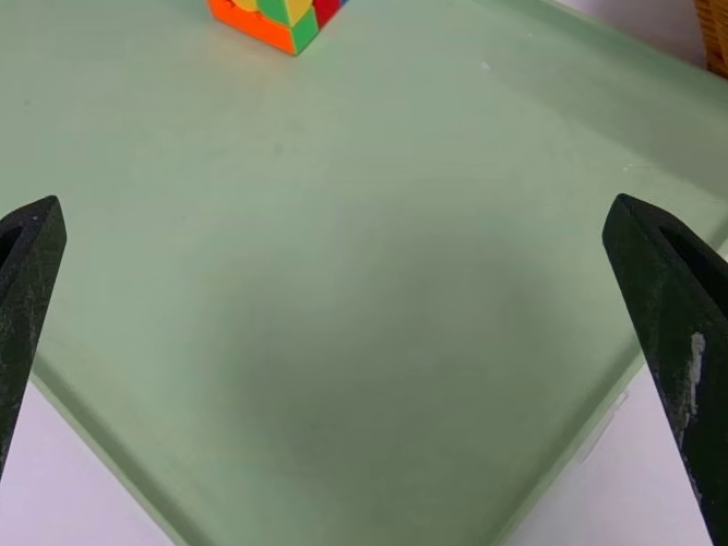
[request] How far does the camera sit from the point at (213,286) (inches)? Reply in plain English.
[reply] Maybe 11.1 inches.
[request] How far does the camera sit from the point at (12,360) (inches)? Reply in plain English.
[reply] Maybe 3.5 inches.
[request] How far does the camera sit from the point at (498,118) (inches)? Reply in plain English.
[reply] Maybe 12.2 inches.
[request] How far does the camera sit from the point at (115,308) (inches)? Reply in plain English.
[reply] Maybe 11.1 inches.
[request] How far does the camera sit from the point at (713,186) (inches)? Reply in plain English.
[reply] Maybe 11.3 inches.
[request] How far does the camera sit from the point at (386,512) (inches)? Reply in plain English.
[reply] Maybe 9.5 inches.
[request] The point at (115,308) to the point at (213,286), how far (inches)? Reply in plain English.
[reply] About 1.7 inches.
